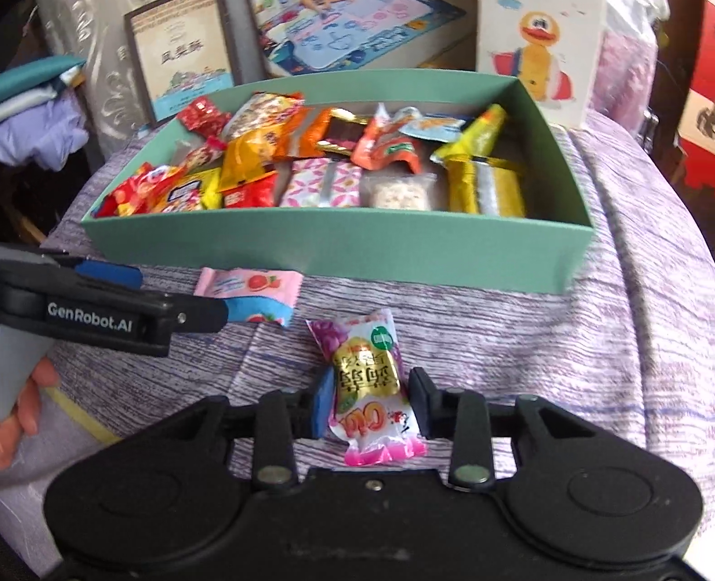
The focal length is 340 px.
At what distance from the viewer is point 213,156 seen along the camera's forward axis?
0.286 meters

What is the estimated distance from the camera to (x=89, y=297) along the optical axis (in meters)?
0.097

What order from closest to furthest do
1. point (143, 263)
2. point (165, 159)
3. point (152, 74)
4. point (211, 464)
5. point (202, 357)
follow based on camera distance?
1. point (211, 464)
2. point (202, 357)
3. point (143, 263)
4. point (165, 159)
5. point (152, 74)

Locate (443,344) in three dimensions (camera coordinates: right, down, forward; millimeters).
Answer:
(47, 29, 178)

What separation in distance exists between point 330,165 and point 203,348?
0.569 ft

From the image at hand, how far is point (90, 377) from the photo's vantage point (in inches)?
7.52

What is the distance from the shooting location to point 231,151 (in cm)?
25.6

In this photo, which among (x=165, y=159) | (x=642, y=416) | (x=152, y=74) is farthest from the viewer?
(x=152, y=74)

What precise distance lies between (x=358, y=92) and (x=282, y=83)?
0.089 m

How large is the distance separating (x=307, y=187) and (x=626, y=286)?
0.809 feet

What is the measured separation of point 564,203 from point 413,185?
0.103 m

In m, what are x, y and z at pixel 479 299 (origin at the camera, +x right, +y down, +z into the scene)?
(0.072, 0.005, 0.191)

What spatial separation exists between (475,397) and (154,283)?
245mm

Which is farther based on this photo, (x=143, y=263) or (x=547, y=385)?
(x=143, y=263)

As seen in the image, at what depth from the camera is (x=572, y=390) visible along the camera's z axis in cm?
14.7

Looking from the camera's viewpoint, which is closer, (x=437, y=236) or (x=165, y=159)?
(x=437, y=236)

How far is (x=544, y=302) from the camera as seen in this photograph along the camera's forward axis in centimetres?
18.3

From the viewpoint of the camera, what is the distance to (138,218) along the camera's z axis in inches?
7.74

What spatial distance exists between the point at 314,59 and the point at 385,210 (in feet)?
1.259

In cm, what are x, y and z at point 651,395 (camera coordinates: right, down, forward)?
(17.0, 6.1, 13.3)

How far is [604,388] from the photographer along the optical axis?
0.476ft

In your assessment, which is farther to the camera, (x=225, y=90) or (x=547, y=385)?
(x=225, y=90)

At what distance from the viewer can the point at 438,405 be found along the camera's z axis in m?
0.095
